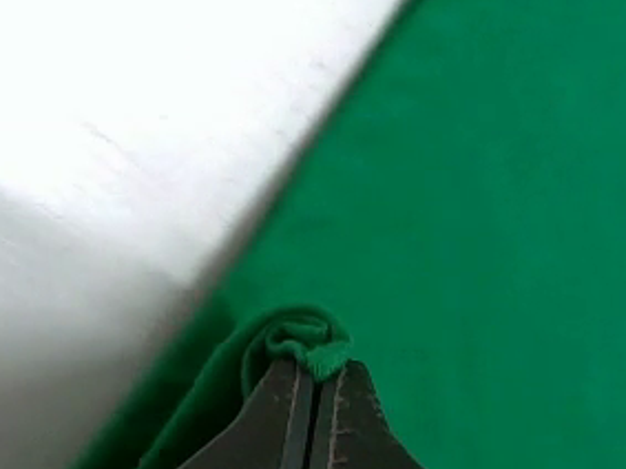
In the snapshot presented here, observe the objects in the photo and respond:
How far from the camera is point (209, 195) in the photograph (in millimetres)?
156

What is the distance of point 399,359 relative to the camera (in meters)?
0.198

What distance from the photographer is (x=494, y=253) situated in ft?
0.700

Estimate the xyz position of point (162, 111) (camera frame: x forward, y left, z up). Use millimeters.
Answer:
(147, 25, 20)

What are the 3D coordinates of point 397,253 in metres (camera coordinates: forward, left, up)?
(0.190, -0.019, -0.004)

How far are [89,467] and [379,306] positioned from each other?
7.1cm

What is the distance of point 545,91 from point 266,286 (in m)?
0.090

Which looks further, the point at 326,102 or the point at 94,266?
the point at 326,102

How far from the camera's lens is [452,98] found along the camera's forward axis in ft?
0.625

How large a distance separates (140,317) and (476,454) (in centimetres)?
11.5

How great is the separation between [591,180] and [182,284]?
12.8cm

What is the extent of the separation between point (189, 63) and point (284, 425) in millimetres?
68

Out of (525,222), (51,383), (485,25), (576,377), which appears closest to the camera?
(51,383)

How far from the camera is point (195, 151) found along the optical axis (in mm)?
153

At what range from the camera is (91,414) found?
0.151 metres

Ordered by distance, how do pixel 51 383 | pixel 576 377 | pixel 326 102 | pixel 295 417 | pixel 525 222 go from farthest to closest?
pixel 576 377
pixel 525 222
pixel 326 102
pixel 51 383
pixel 295 417

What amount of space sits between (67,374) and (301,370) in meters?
0.041

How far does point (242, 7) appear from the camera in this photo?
0.498 feet

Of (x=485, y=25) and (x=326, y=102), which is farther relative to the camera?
(x=485, y=25)

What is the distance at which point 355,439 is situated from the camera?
10.2 centimetres

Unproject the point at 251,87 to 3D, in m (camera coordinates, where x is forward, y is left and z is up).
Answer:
(0.157, 0.011, 0.026)

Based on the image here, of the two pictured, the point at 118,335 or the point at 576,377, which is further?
the point at 576,377

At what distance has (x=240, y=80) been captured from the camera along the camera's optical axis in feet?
0.509
